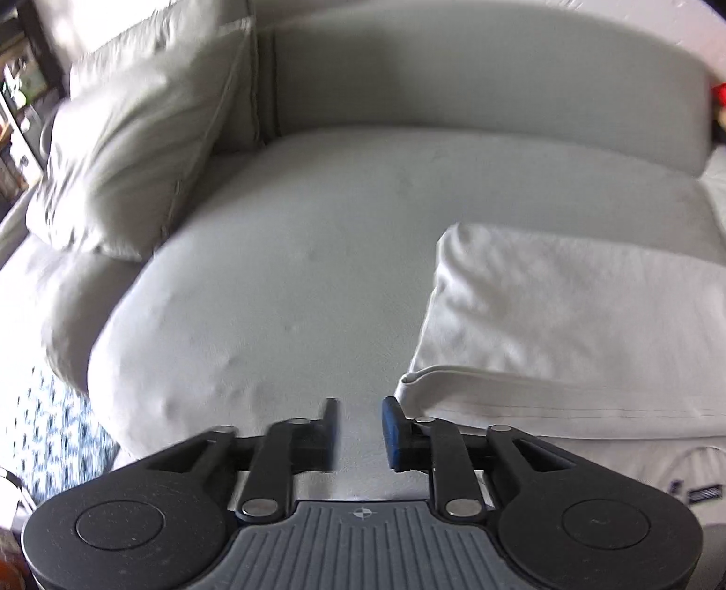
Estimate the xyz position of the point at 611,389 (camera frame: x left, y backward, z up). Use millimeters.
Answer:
(-180, -202, -65)

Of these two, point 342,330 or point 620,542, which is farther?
point 342,330

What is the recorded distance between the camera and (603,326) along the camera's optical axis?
9.67 inches

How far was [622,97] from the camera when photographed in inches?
16.01

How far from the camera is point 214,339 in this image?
0.313m

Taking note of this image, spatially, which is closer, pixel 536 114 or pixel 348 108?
pixel 536 114

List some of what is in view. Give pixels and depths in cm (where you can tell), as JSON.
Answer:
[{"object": "white garment", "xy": [573, 320], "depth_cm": 25.5}, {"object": "large grey pillow", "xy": [141, 148], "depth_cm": 48.2}, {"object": "grey sofa seat", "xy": [291, 274], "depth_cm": 36.0}, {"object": "blue-patterned rug", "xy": [48, 428]}]

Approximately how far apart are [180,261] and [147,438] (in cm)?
24.2

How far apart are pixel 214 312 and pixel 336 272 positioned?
0.435ft

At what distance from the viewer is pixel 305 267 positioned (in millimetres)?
364

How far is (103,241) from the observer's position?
48.9 cm

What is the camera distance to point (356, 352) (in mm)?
277

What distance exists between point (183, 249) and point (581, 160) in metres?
0.592

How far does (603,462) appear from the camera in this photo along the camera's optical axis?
16.8 cm

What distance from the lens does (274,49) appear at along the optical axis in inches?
23.87

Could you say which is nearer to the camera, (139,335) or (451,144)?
(139,335)

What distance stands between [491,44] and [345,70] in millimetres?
276

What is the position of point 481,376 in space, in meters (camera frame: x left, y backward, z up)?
(-0.068, -0.189, -0.045)
